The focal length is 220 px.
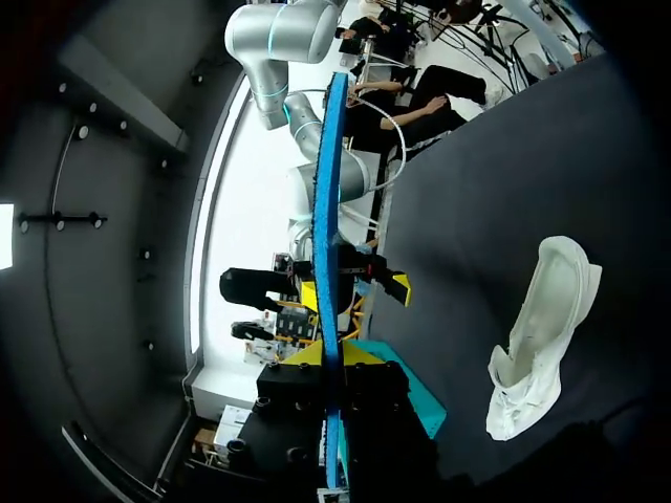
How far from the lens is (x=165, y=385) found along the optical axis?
2.230 meters

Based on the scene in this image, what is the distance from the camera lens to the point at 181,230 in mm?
2554

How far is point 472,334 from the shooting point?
13.89 inches

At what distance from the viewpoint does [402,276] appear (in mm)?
250

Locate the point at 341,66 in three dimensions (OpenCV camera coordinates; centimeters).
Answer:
(14.2, -349.3, 295.1)

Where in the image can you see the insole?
(333, 240)

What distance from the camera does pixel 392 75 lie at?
3085 millimetres

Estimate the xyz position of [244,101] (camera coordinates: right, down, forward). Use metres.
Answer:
(-1.476, -2.590, 2.801)

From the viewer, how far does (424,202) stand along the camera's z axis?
0.633 meters

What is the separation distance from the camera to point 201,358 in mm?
3078

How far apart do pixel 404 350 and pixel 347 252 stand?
17.33 inches

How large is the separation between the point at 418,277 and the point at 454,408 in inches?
14.84

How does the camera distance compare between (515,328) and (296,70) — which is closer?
(515,328)

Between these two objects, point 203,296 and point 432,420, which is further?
point 203,296

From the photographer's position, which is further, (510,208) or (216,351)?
(216,351)

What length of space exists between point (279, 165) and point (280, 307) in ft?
6.813

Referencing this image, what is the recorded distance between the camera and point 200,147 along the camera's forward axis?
2493 mm

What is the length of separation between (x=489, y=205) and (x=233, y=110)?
3572 millimetres
